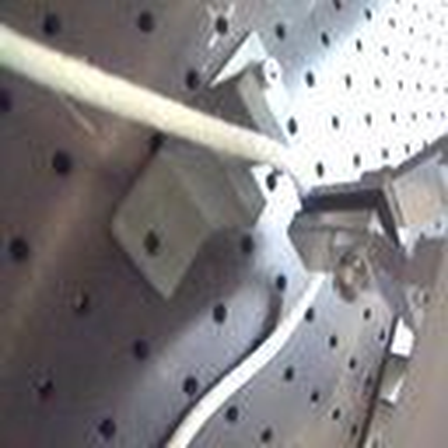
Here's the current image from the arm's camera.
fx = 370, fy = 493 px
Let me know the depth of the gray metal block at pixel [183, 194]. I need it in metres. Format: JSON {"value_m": 0.129}
